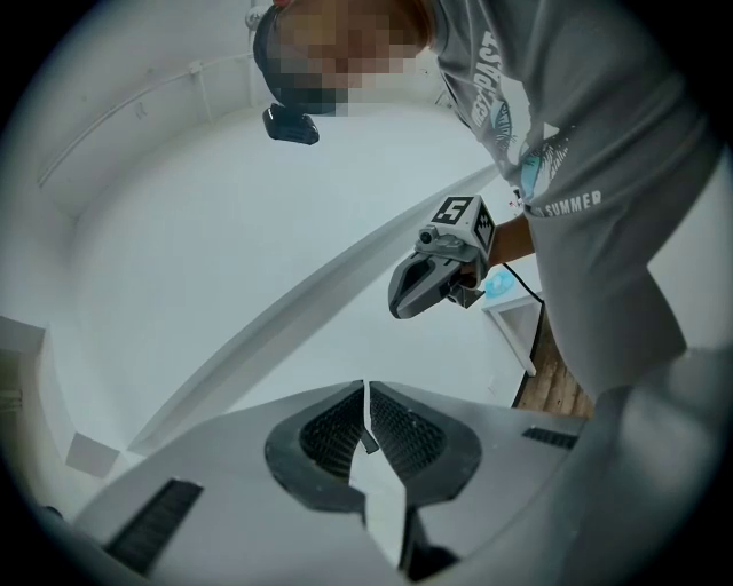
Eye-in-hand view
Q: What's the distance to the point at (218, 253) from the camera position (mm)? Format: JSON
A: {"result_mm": 459}
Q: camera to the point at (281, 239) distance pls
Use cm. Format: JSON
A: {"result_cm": 52.6}
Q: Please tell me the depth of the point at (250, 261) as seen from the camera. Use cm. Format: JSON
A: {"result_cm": 48.7}
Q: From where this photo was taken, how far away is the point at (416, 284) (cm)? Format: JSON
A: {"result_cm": 21.2}
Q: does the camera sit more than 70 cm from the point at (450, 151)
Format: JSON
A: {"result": true}
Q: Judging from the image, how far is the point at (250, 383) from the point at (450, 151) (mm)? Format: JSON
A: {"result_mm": 1776}
